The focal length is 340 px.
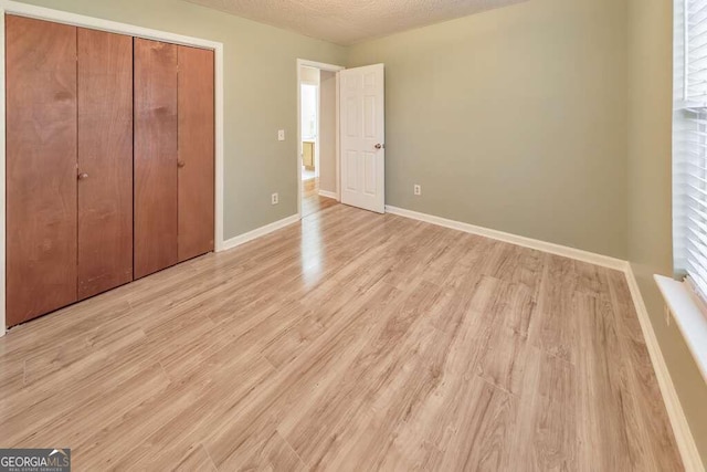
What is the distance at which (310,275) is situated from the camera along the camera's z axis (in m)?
2.95

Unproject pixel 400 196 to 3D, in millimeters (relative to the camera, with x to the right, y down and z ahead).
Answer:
(660, -559, 4785)

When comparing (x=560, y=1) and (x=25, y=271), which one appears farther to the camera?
(x=560, y=1)

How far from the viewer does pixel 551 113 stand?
3254mm

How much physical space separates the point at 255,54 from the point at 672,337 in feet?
13.3

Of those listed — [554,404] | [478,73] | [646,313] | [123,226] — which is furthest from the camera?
[478,73]

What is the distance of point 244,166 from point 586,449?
3547 millimetres

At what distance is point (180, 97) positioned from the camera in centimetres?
300

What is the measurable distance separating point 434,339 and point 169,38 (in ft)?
10.3

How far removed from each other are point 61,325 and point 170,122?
1.76m

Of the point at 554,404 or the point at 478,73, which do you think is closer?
the point at 554,404

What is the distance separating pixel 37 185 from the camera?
221 cm

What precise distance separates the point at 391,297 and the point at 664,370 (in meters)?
1.52

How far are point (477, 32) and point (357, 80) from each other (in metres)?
1.72

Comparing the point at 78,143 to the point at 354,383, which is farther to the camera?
the point at 78,143

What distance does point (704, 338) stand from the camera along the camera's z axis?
1122mm

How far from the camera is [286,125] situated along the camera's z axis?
417 cm

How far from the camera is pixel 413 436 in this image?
1.38m

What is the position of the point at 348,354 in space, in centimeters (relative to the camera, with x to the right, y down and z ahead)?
(-3, 66, 191)

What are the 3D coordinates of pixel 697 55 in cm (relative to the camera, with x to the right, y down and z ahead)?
(140, -73, 138)

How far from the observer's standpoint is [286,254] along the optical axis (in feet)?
11.3

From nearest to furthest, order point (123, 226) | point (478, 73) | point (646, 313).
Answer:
1. point (646, 313)
2. point (123, 226)
3. point (478, 73)

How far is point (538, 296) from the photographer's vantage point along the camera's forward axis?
2.55m
